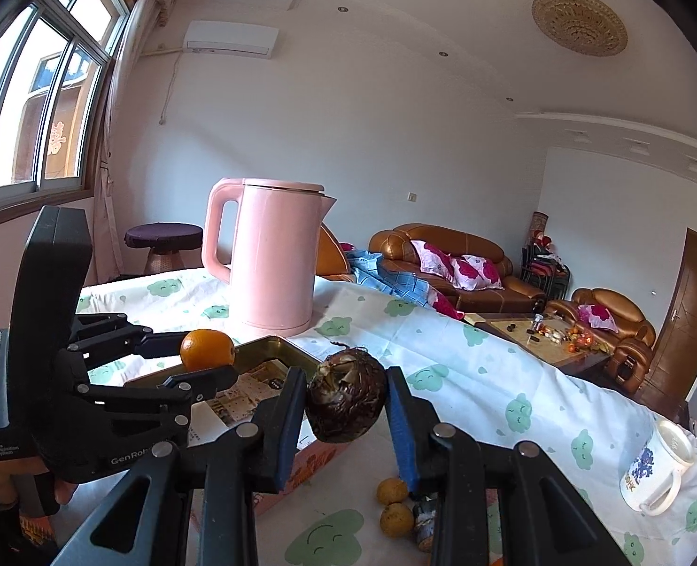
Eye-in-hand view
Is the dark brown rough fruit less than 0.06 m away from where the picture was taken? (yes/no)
No.
